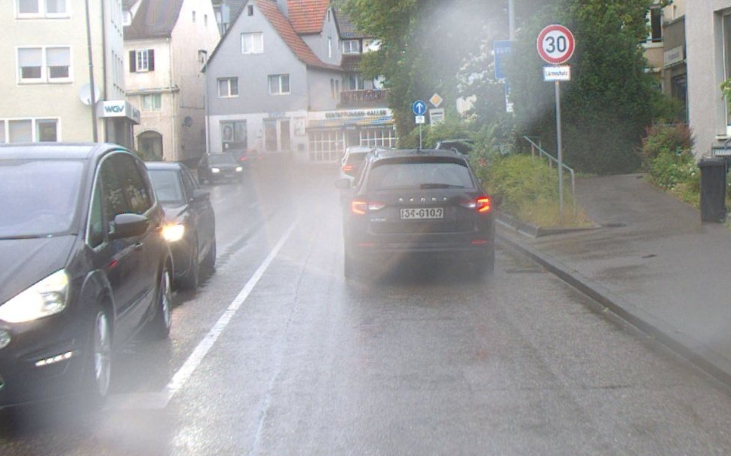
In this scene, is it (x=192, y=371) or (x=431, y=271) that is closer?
(x=192, y=371)

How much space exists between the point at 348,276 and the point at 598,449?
7.17 metres

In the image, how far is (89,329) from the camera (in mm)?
7146

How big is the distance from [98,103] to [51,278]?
49156 millimetres

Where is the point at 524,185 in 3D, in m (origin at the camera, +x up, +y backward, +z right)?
(0.70, -20.97, 2.76)

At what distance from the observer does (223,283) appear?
15083 mm

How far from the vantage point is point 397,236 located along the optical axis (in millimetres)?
13197

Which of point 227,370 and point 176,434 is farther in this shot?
point 227,370

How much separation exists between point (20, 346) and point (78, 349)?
336 mm

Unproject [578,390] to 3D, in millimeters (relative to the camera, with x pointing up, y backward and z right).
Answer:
(-1007, -7912, 1386)

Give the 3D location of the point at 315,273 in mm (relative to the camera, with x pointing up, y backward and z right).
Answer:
(-539, -15502, -613)

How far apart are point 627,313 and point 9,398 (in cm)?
593

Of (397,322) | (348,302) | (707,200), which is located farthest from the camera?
(707,200)

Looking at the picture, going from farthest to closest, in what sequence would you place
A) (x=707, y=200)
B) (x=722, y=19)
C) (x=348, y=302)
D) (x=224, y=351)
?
(x=722, y=19) → (x=707, y=200) → (x=348, y=302) → (x=224, y=351)

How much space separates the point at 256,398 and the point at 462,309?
4148mm

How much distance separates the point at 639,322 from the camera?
34.3 feet

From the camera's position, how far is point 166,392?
8352 millimetres

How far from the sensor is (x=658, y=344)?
945cm

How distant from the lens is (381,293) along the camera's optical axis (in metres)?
13.1

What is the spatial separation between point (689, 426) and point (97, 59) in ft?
168

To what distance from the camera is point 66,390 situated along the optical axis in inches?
277

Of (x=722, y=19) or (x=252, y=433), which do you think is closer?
(x=252, y=433)

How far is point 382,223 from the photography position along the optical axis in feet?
43.4
